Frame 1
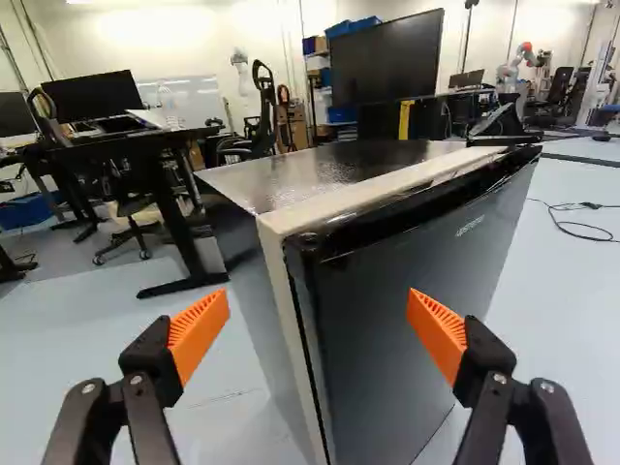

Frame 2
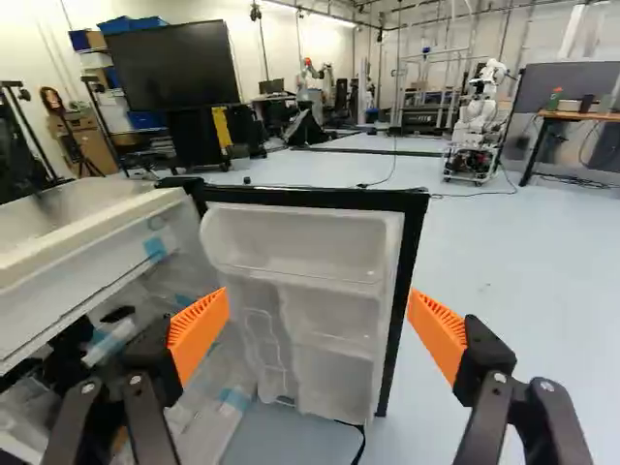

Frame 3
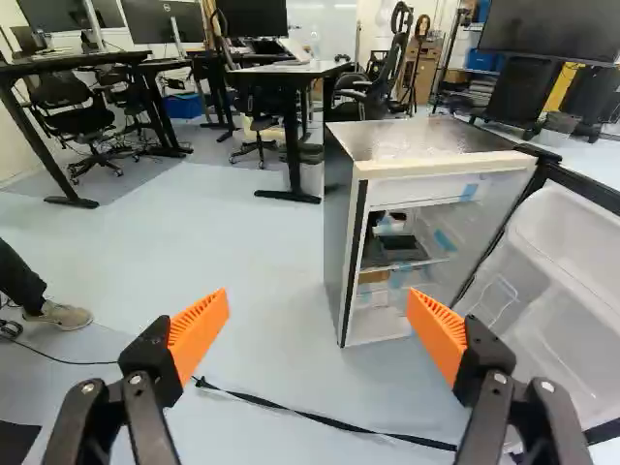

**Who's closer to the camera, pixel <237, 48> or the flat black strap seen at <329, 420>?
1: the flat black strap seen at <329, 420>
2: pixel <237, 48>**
1

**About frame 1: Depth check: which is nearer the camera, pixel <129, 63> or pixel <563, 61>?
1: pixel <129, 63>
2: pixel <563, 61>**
1

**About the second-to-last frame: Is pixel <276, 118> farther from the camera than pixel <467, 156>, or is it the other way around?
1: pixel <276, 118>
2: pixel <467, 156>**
1

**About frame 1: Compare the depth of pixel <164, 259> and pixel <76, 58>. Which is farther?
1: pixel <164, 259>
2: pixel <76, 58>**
2

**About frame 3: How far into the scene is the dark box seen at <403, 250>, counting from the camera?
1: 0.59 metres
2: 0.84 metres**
2

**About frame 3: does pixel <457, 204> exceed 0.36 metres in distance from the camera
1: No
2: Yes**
2

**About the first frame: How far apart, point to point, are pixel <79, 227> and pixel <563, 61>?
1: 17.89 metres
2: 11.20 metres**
2

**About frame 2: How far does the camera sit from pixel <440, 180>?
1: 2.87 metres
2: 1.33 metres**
1

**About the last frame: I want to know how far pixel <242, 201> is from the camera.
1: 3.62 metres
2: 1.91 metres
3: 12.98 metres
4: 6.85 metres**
2

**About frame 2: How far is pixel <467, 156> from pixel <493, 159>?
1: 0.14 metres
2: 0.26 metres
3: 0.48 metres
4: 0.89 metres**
2

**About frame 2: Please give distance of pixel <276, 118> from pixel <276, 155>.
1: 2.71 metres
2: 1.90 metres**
2

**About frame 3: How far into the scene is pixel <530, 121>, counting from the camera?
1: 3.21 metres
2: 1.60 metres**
1

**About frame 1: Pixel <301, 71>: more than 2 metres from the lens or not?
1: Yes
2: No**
1

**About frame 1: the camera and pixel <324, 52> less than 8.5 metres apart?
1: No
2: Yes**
2

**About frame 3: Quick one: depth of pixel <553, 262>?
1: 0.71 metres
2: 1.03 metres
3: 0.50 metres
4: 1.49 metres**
3

